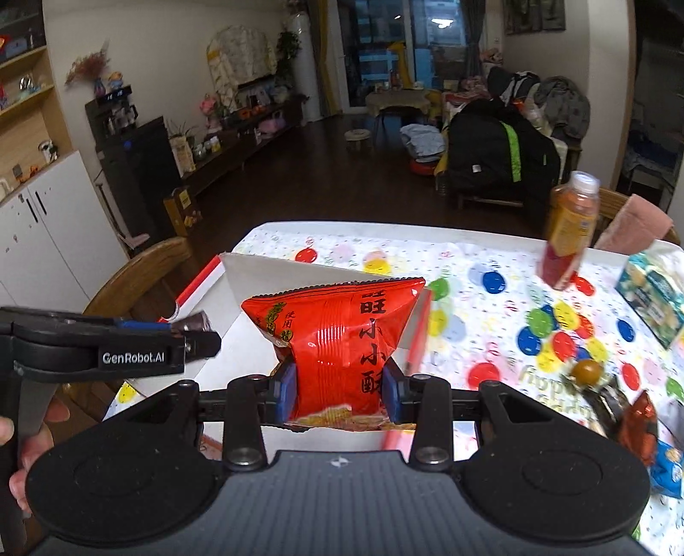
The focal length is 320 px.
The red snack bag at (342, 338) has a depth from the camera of 0.12 metres.
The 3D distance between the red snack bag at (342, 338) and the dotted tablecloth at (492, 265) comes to 0.44 metres.
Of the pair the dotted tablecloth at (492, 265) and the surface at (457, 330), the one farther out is the dotted tablecloth at (492, 265).
